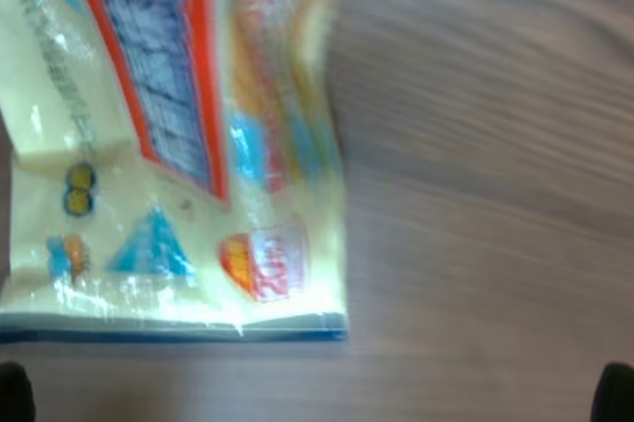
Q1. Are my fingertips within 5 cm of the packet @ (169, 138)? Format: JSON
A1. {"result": false}

